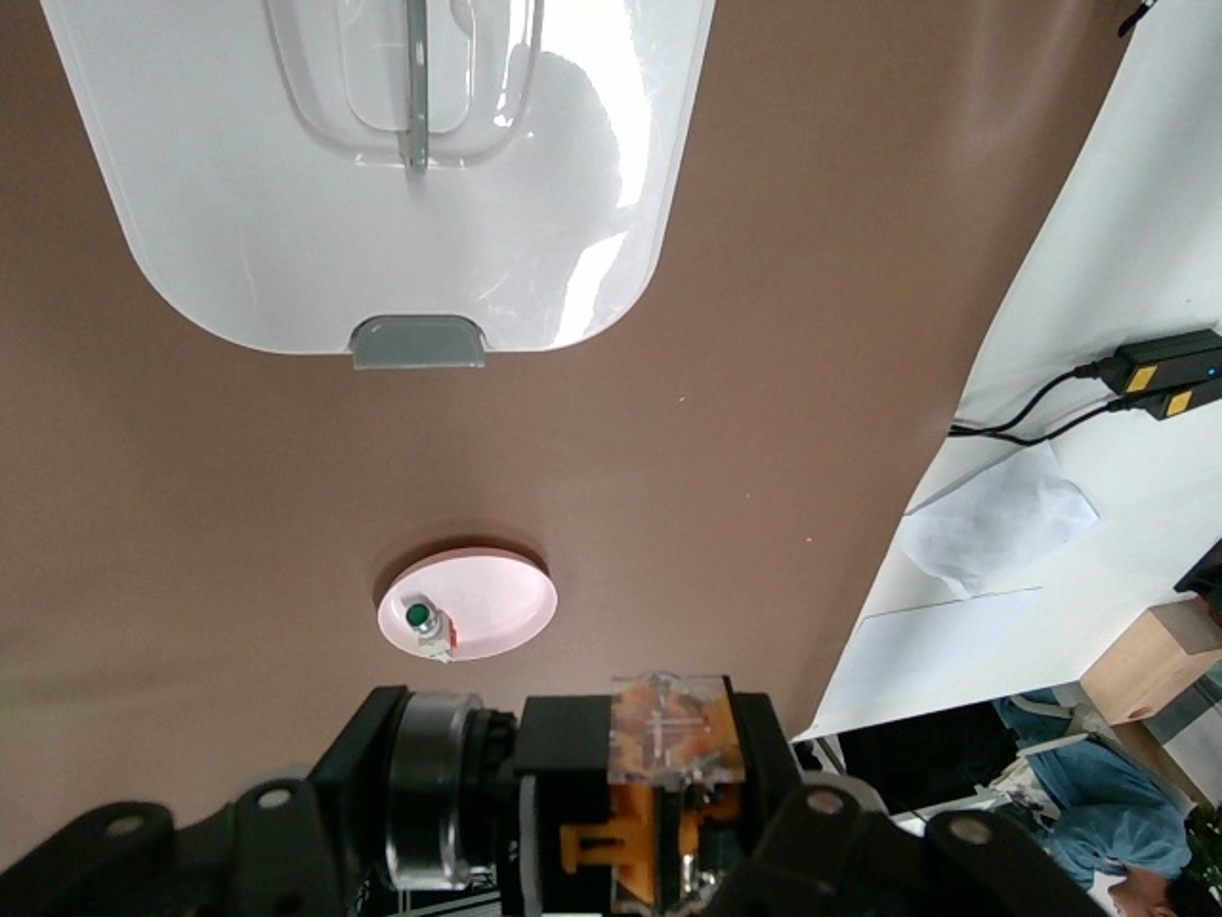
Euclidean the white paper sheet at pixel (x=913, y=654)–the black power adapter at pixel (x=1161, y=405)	521 millimeters.
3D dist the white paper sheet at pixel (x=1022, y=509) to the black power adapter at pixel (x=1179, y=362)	232 millimeters.
